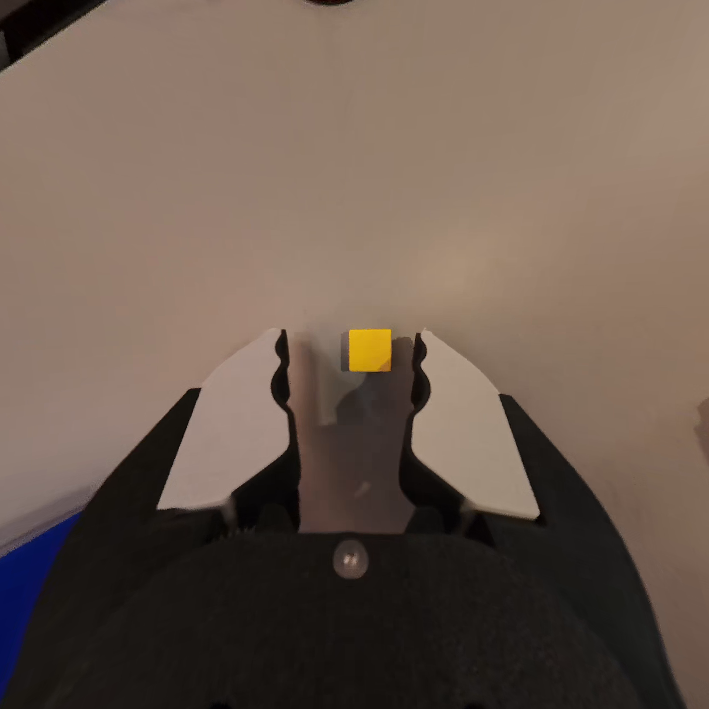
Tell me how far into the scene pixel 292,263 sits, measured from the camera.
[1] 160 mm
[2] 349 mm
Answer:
[1]
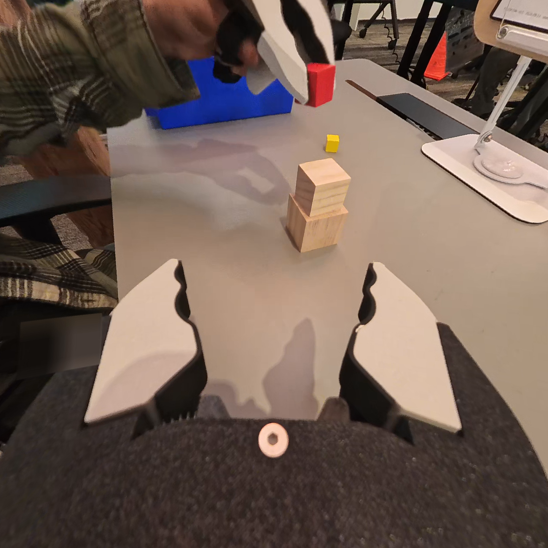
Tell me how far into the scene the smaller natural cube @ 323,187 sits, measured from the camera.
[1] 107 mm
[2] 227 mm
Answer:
[2]
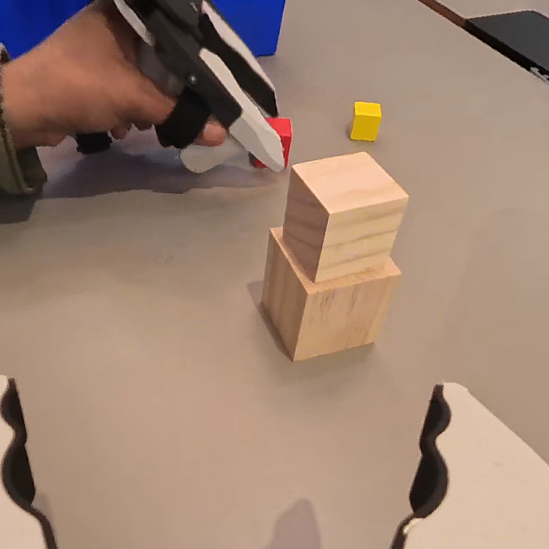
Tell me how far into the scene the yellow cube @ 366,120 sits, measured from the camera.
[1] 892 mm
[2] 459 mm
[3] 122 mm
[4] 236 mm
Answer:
[2]
